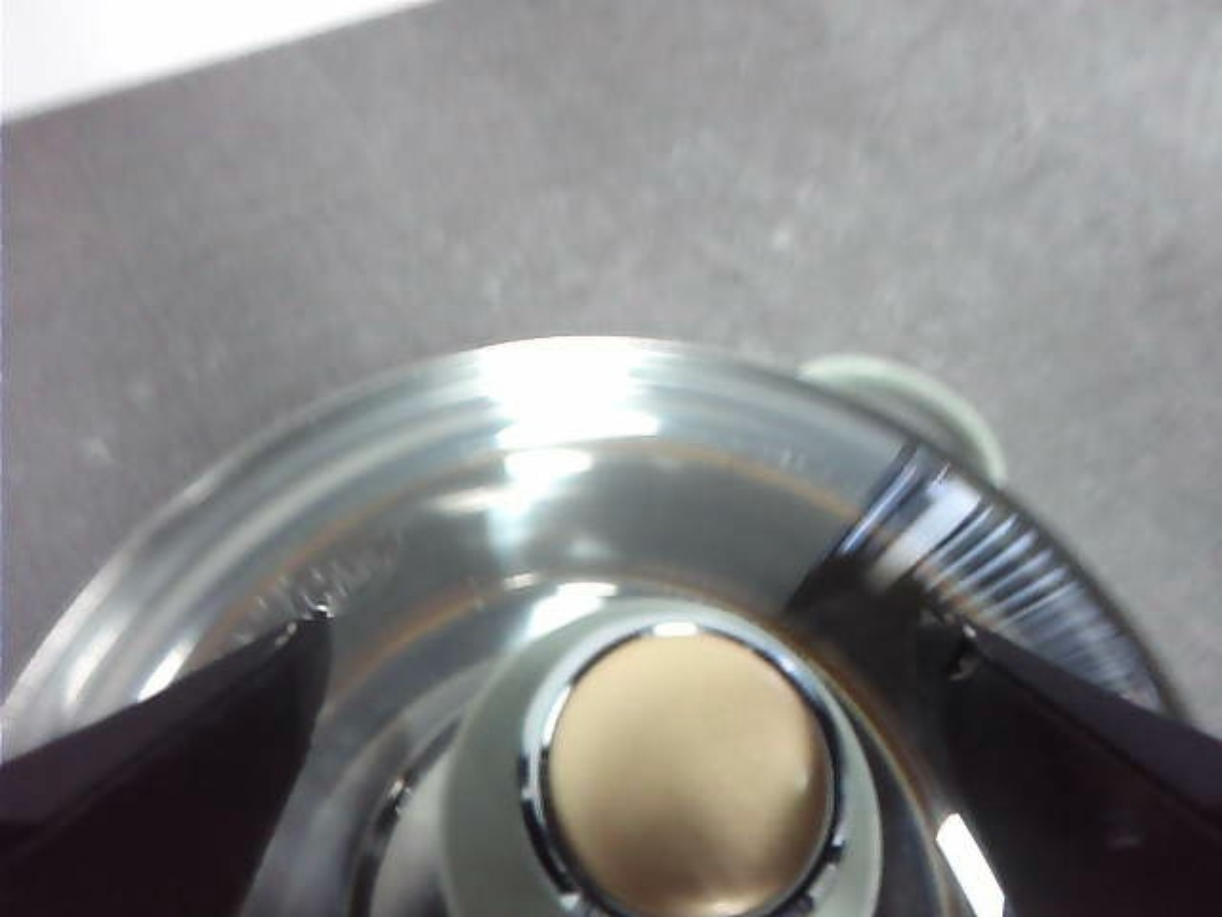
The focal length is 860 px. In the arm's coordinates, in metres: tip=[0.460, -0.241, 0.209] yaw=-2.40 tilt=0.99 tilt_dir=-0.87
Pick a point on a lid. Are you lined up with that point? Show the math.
Lid: at (573, 440)
Spot straight below the gripper: (625, 634)
Gap right in the picture ≈ -0.011 m
Gap up in the picture ≈ 0.079 m
Picture right, in the arm's axes = (cos(yaw), sin(yaw)) = (cos(-2.40), sin(-2.40)) = (-0.737, -0.675)
Picture up, in the arm's axes = (-sin(yaw), cos(yaw)) = (0.675, -0.737)
Move = gap right · picture right + gap up · picture up = -0.011 · (-0.737, -0.675) + 0.079 · (0.675, -0.737) = (0.061, -0.051) m
Goal = tip + move = (0.460, -0.241) + (0.061, -0.051) = (0.521, -0.292) m
Distance to move = √(0.061² + (-0.051)²) = 0.080 m
Lined up (within 0.02 m)? 0.080 ≥ 0.02, so no
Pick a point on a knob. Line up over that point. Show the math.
Knob: at (686, 765)
Spot straight below the gripper: (625, 634)
Gap right in the picture ≈ 0.008 m
Gap up in the picture ≈ -0.019 m
Picture right, in the arm's axes = (cos(yaw), sin(yaw)) = (cos(-2.40), sin(-2.40)) = (-0.737, -0.675)
Picture up, in the arm's axes = (-sin(yaw), cos(yaw)) = (0.675, -0.737)
Move = gap right · picture right + gap up · picture up = 0.008 · (-0.737, -0.675) + (-0.019) · (0.675, -0.737) = (-0.019, 0.009) m
Goal = tip + move = (0.460, -0.241) + (-0.019, 0.009) = (0.441, -0.232) m
Distance to move = √((-0.019)² + 0.009²) = 0.021 m
Lined up before moving (within 0.02 m)? 0.021 ≥ 0.02, so no
